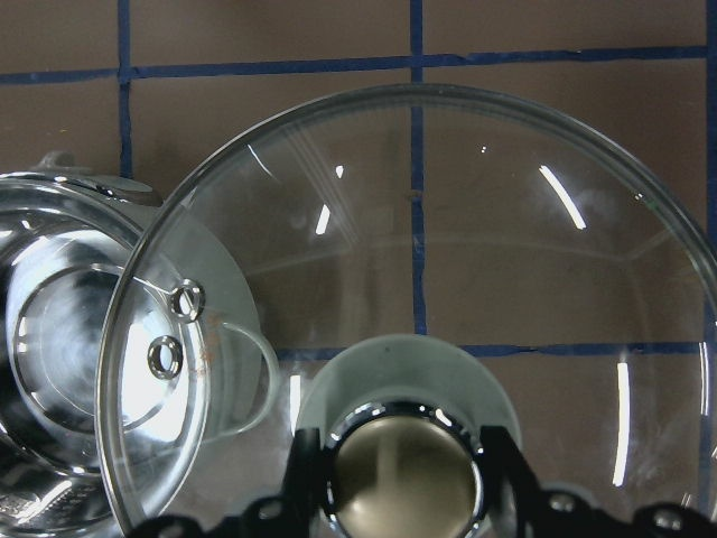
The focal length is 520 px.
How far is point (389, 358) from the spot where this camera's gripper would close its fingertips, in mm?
30

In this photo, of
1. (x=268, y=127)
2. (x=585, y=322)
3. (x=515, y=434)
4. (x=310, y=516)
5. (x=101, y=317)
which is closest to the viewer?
(x=310, y=516)

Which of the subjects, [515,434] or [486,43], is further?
[486,43]

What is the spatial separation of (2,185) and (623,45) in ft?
1.498

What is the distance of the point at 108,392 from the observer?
206 millimetres

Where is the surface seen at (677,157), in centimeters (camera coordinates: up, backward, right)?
(9.0, -41.8, 25.5)

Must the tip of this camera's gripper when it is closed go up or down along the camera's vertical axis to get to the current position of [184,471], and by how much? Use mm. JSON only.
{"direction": "down", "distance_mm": 30}

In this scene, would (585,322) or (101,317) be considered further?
(585,322)

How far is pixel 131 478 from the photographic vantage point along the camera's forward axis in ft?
0.688

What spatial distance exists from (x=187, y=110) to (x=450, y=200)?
0.230 meters

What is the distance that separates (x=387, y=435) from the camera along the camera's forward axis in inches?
5.43

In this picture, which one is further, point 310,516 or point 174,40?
point 174,40

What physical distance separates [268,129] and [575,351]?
1.099ft

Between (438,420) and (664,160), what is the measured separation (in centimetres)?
38.1

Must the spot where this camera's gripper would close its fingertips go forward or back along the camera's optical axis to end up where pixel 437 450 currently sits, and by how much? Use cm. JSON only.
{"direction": "back", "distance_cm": 2.4}

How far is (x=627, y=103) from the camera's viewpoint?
0.418 meters

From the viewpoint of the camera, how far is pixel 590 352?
1.403 ft

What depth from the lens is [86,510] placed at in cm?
34.4

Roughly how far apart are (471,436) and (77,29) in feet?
1.533

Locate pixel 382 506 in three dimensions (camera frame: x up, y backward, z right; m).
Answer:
(-0.062, -0.135, 0.006)

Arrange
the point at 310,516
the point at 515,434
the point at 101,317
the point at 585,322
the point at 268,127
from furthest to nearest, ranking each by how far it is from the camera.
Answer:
the point at 585,322 > the point at 101,317 > the point at 268,127 > the point at 515,434 > the point at 310,516

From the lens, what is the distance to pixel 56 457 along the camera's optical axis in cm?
39.1

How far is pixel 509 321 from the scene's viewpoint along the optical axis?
1.410 ft

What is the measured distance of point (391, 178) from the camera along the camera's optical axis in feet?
1.342

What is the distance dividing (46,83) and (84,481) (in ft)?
1.061

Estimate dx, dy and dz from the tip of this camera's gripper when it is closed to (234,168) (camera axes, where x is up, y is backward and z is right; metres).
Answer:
(0.097, -0.045, -0.061)

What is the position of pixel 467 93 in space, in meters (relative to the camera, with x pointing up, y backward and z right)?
(0.065, -0.193, 0.040)
